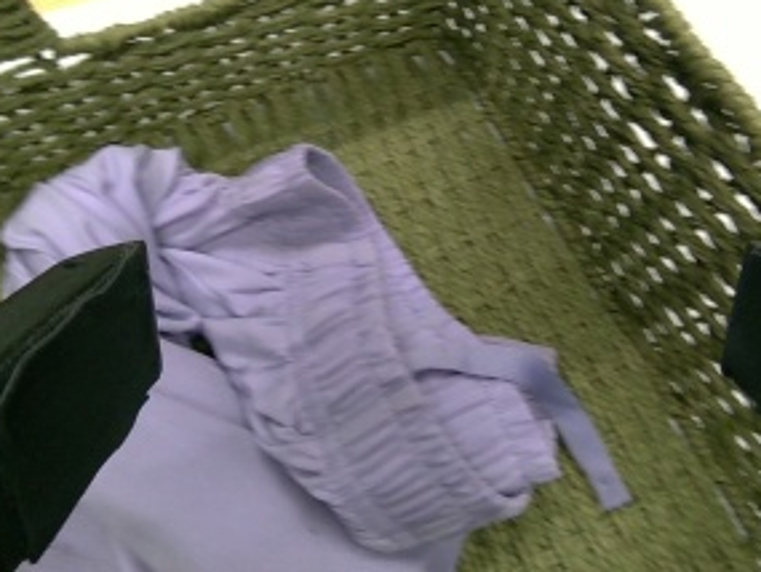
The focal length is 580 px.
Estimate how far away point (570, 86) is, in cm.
21.0
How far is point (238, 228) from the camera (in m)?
0.214
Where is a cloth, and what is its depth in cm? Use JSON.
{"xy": [399, 426], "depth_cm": 16.4}
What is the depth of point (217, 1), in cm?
22.2
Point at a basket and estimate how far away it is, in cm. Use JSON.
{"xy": [481, 57], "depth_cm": 26.7}
